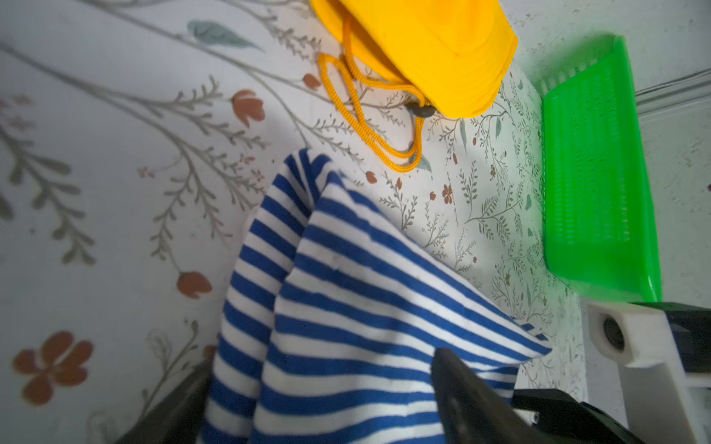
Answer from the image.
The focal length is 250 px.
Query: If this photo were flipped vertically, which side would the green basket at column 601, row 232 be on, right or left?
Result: Right
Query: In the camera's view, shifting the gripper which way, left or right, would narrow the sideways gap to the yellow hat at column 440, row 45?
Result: Right
